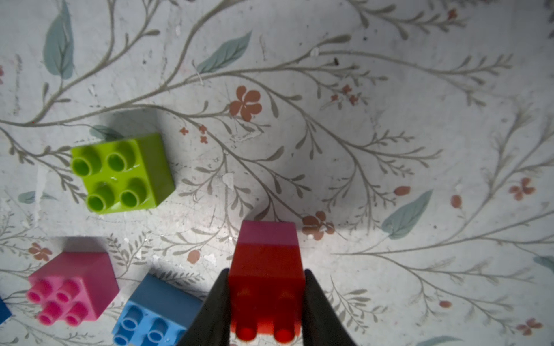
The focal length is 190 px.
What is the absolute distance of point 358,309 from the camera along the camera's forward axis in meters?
0.13

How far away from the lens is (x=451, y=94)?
0.302 feet

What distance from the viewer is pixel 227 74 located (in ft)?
0.30

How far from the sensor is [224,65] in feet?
0.30

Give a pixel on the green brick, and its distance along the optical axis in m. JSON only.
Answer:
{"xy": [123, 173], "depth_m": 0.089}

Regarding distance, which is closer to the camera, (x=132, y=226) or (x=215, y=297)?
(x=215, y=297)

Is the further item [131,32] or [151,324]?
[151,324]

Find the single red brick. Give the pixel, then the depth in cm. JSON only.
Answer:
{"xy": [267, 278], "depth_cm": 7.8}

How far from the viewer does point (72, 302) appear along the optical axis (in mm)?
114

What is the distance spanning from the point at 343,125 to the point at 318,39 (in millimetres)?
39

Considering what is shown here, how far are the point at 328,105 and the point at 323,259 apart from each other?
0.09 metres

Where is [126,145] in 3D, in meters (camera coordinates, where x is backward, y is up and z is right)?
(-0.085, 0.010, -0.062)

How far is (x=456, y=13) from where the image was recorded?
0.272 feet

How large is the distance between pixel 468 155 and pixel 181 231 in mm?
164

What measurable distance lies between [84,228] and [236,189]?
101 mm

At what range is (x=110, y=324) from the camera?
0.15 m

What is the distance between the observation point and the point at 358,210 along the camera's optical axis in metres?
0.11

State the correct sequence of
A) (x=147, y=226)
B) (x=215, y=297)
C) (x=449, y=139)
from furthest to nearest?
(x=147, y=226), (x=449, y=139), (x=215, y=297)

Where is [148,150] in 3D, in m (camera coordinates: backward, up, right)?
(-0.092, 0.008, -0.057)
